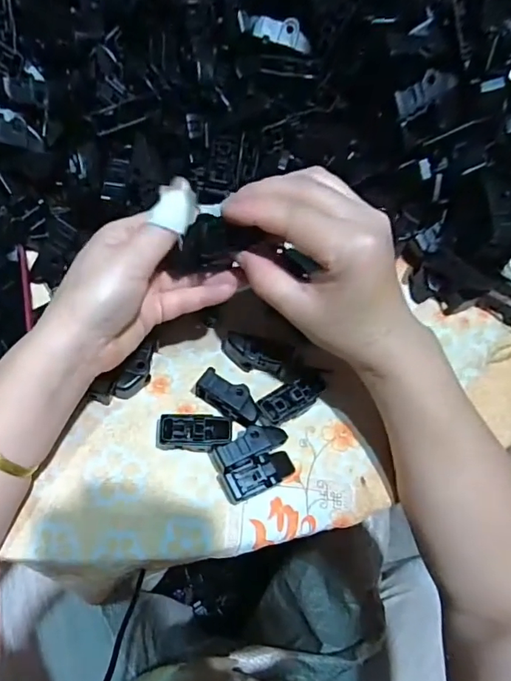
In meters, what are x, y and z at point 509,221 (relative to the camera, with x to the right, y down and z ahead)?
(0.164, -0.071, 0.393)

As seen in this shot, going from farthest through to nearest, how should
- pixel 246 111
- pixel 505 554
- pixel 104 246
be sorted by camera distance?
pixel 246 111 > pixel 505 554 > pixel 104 246

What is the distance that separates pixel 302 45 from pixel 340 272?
224 millimetres

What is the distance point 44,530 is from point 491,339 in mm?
360

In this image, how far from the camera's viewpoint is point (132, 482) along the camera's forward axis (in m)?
0.311

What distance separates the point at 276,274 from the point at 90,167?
0.583 feet

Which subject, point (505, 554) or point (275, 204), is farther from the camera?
point (505, 554)

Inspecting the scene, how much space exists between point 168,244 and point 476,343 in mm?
258

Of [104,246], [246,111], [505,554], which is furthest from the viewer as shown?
[246,111]

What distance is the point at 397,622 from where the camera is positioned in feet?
1.750

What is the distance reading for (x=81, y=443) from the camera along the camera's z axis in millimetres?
318

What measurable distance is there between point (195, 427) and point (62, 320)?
0.120 meters

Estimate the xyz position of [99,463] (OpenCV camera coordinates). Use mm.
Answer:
(-109, 87, 313)

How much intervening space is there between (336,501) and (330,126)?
10.94 inches

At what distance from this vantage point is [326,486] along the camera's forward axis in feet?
1.098

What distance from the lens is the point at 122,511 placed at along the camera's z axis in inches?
11.81

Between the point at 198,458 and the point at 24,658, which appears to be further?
the point at 24,658

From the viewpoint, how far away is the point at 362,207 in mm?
282

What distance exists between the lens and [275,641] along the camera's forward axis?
2.169 ft

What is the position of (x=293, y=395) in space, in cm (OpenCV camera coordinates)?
(2.2, 4.3, 34.5)

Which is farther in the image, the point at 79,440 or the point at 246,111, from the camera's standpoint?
the point at 246,111

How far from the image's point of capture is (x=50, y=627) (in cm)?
44.1

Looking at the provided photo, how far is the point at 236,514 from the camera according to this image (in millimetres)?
313
